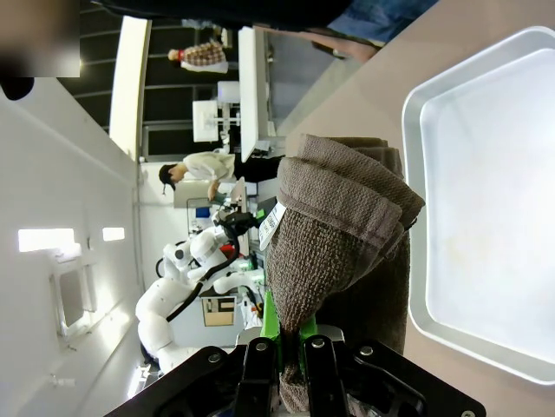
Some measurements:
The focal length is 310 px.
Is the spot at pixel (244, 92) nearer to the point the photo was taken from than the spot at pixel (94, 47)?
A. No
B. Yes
B
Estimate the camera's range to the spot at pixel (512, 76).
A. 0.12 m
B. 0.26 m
B
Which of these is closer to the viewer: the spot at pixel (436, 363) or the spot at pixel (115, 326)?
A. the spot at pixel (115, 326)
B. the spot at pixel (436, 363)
B
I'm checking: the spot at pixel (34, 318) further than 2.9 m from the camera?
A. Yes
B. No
B
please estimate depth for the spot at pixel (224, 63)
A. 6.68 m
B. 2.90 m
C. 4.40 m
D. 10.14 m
C
